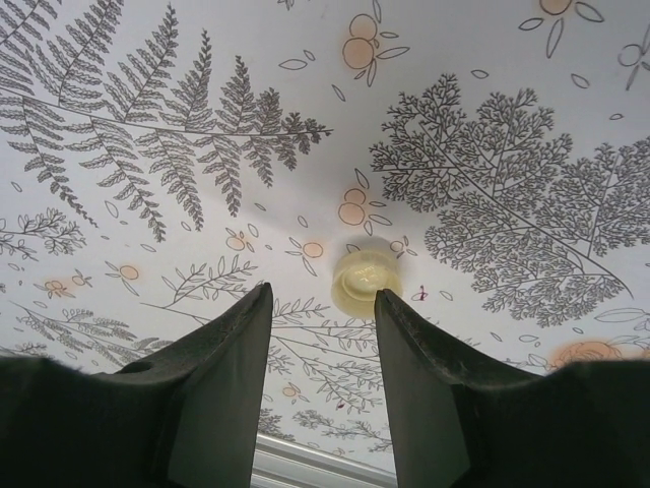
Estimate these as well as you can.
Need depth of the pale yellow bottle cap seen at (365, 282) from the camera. 17.6 centimeters.
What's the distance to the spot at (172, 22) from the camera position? 13.1 centimeters.
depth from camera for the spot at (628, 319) 18.2 centimeters.
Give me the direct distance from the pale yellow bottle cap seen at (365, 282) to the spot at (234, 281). 6.1 centimeters.
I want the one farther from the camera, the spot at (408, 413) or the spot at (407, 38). The spot at (407, 38).
